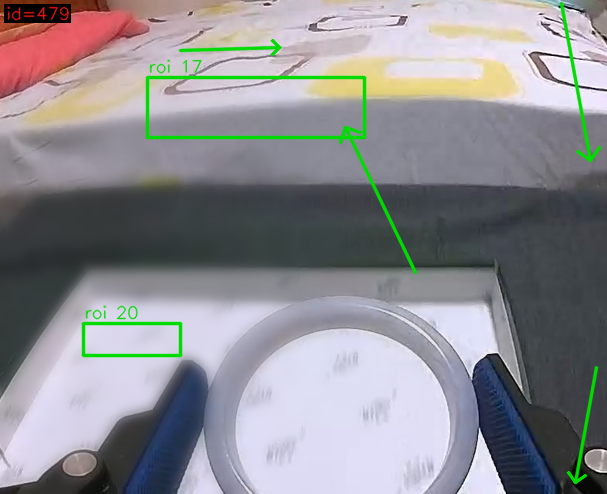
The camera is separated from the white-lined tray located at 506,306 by 27.4cm.
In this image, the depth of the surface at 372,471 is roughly 22.8cm.
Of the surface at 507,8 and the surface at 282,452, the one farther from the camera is the surface at 507,8.
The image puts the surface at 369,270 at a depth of 32.4cm.
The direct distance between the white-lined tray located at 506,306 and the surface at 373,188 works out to 24.7cm.
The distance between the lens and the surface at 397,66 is 61.0cm.
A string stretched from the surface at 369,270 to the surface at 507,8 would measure 126.4cm.
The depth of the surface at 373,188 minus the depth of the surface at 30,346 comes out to 19.5cm.
